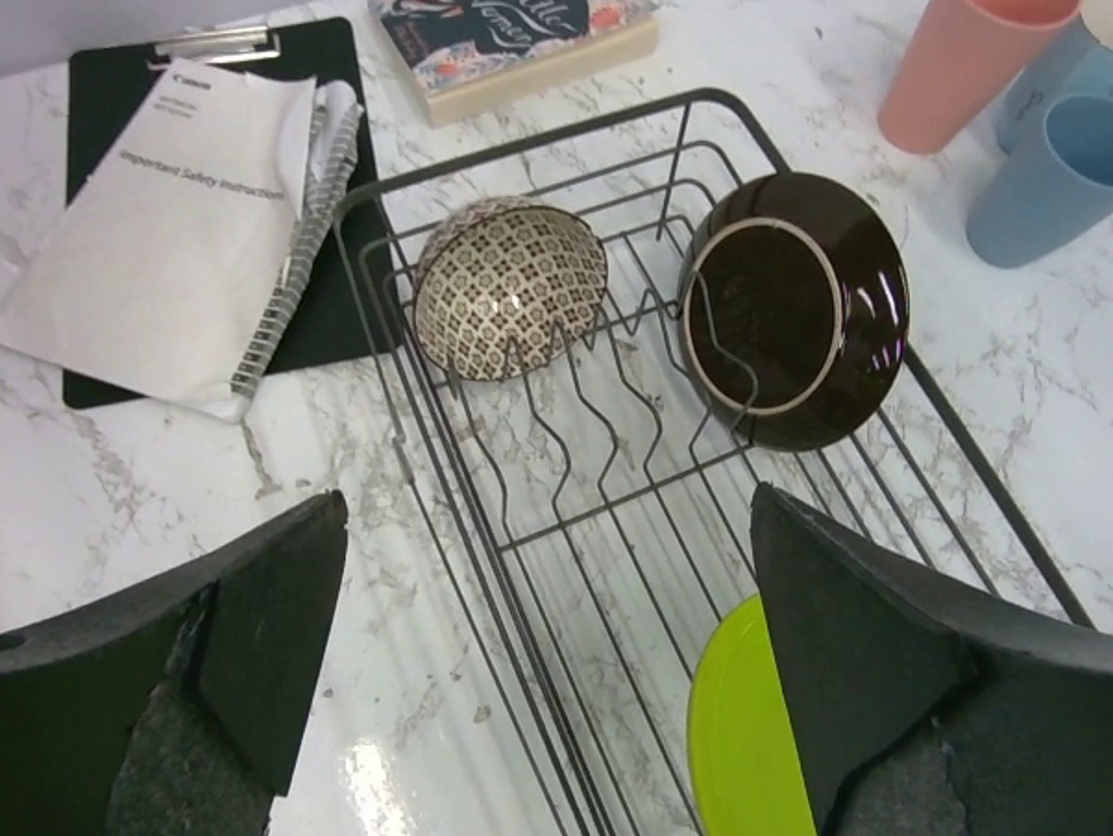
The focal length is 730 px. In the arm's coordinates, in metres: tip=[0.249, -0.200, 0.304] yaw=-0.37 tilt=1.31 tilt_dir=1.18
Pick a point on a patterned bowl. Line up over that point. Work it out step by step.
Patterned bowl: at (514, 282)
Going straight down, the gripper lands at: (522, 656)
Gap right in the picture ≈ -0.010 m
Gap up in the picture ≈ 0.219 m
Picture right, in the arm's axes = (cos(yaw), sin(yaw)) = (cos(-0.37), sin(-0.37)) = (0.932, -0.362)
Picture up, in the arm's axes = (-sin(yaw), cos(yaw)) = (0.362, 0.932)
Move = gap right × picture right + gap up × picture up = -0.010 × (0.932, -0.362) + 0.219 × (0.362, 0.932) = (0.070, 0.208) m
Goal = tip + move = (0.249, -0.200) + (0.070, 0.208) = (0.319, 0.008) m
Distance to move = √(0.070² + 0.208²) = 0.219 m
Lined up already (within 0.02 m)? 0.219 ≥ 0.02, so no
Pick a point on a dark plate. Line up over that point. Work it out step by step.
Dark plate: at (797, 263)
Going straight down, the gripper lands at: (522, 656)
Gap right in the picture ≈ 0.140 m
Gap up in the picture ≈ 0.185 m
Picture right, in the arm's axes = (cos(yaw), sin(yaw)) = (cos(-0.37), sin(-0.37)) = (0.932, -0.362)
Picture up, in the arm's axes = (-sin(yaw), cos(yaw)) = (0.362, 0.932)
Move = gap right × picture right + gap up × picture up = 0.140 × (0.932, -0.362) + 0.185 × (0.362, 0.932) = (0.197, 0.122) m
Goal = tip + move = (0.249, -0.200) + (0.197, 0.122) = (0.446, -0.078) m
Distance to move = √(0.197² + 0.122²) = 0.232 m
Lined up already (within 0.02 m)? 0.232 ≥ 0.02, so no
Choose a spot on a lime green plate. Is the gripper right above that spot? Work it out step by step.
Lime green plate: at (744, 764)
Going straight down, the gripper lands at: (522, 656)
Gap right in the picture ≈ 0.073 m
Gap up in the picture ≈ -0.052 m
Picture right, in the arm's axes = (cos(yaw), sin(yaw)) = (cos(-0.37), sin(-0.37)) = (0.932, -0.362)
Picture up, in the arm's axes = (-sin(yaw), cos(yaw)) = (0.362, 0.932)
Move = gap right × picture right + gap up × picture up = 0.073 × (0.932, -0.362) + (-0.052) × (0.362, 0.932) = (0.049, -0.075) m
Goal = tip + move = (0.249, -0.200) + (0.049, -0.075) = (0.298, -0.275) m
Distance to move = √(0.049² + (-0.075)²) = 0.090 m
Lined up (within 0.02 m)? 0.090 ≥ 0.02, so no
